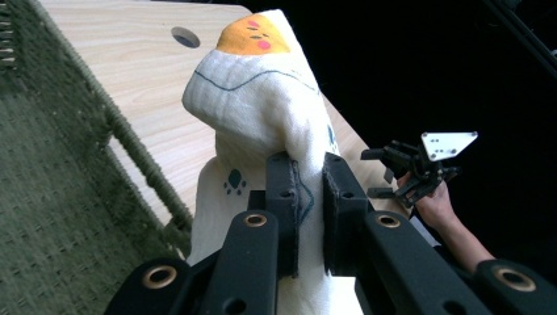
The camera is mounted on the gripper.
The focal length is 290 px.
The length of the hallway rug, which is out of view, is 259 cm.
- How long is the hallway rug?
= 259 cm
- Find the real distance, not the image one, between the point at column 343, row 236 and the printed cloth at pixel column 256, row 112. Give it in centimetres. Digits only.
= 5.1
- How far back from the lens is the printed cloth at pixel column 256, row 112 (centimetres)? Digits only.
= 10.0
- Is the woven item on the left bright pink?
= No, the woven item on the left is dark green.
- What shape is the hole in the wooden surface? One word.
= Round
- Looking at this photo, is the point at column 343, row 236 farther from the camera than the point at column 143, row 189? Answer yes or no.
= no
- Is the point at column 263, row 126 nearer to the point the photo was taken from than the point at column 325, row 54? Answer yes or no.
= yes
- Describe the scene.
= A black gripper holds a bunched white cloth with printed designs above a light wooden surface. A dark green woven basket or similar item is on the left. On the right, a hand holds another black gripper-like device against a dark background.
